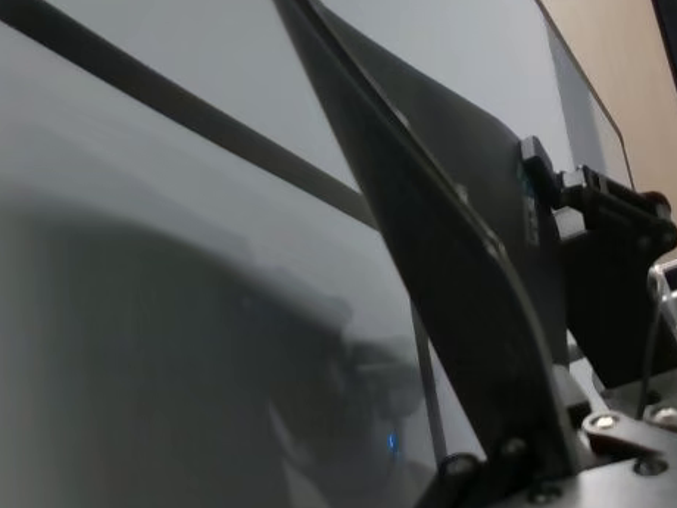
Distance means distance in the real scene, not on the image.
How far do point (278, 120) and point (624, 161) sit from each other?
3.850 ft

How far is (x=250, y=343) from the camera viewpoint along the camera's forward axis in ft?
1.020

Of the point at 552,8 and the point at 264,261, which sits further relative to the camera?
the point at 552,8

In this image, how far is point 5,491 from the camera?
0.207 meters

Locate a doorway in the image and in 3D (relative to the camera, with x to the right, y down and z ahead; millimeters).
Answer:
(639, 40), at (615, -437, 1820)

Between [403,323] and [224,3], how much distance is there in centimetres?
17.9

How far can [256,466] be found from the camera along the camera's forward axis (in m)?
0.297

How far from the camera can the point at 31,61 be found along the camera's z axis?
0.243 metres

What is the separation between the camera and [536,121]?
2.963 ft

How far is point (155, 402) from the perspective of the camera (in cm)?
25.9

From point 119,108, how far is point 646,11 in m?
1.769

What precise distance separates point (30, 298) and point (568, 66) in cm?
103.3

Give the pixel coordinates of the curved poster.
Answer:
[434, 200]

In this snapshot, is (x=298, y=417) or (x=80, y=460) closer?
(x=80, y=460)

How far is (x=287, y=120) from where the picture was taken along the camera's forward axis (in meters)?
0.376

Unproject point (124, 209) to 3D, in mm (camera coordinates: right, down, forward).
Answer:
(-64, -13, 264)

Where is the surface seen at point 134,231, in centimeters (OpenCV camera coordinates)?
(-6.2, -0.7, 26.6)

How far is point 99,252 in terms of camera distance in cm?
25.1
